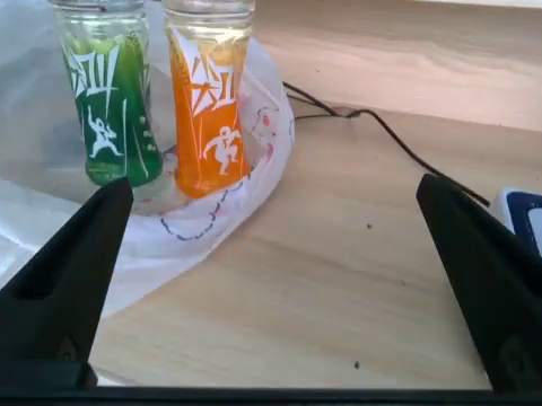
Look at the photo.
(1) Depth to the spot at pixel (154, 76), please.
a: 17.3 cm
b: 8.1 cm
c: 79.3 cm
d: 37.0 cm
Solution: d
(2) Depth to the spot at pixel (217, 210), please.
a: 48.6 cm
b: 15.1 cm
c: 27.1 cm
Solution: c
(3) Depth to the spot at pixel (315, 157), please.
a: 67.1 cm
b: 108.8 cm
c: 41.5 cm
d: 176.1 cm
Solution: c
